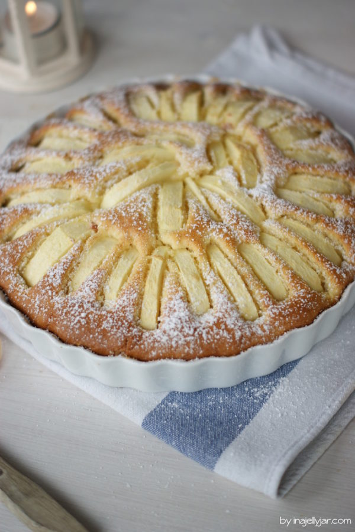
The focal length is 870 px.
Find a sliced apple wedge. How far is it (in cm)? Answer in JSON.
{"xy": [55, 215], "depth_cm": 62.7}
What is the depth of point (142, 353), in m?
0.566
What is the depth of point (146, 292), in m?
0.585
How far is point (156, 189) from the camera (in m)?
0.637
